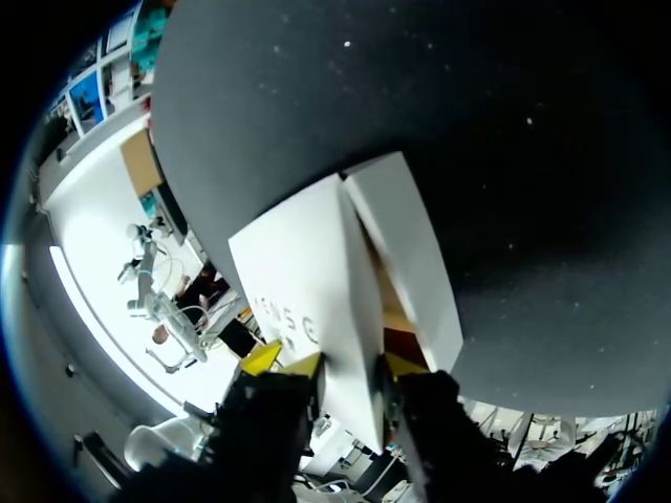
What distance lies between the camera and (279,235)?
0.120m

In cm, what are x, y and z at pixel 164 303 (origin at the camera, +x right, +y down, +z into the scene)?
(-126.5, 23.5, 107.5)

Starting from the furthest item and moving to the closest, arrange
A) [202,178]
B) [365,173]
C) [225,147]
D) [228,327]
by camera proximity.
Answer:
[228,327] > [202,178] > [225,147] > [365,173]

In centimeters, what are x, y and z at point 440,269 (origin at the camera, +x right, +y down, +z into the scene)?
(4.8, 0.1, 11.1)

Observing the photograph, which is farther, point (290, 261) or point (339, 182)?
point (290, 261)

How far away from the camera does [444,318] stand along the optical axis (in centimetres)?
11.7

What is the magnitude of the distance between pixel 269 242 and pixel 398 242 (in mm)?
84

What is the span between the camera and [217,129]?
0.160m

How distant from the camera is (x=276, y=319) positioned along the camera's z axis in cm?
16.4

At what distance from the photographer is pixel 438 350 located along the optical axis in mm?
116

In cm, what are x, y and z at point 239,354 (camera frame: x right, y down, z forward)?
(-104.1, 80.6, 175.7)

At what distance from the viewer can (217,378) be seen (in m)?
2.646

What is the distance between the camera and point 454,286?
122mm

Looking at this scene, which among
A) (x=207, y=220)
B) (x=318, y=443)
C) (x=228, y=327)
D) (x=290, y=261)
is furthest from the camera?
(x=318, y=443)

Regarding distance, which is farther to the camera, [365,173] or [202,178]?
[202,178]

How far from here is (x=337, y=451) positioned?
138.99 inches

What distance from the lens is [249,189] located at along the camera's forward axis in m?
0.193

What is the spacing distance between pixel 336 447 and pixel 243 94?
5.234 metres

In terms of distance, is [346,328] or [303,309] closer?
[346,328]

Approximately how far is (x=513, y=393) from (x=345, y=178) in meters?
0.235

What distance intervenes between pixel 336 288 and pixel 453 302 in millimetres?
77

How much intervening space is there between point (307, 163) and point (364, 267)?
0.279ft

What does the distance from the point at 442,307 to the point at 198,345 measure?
177.7 centimetres
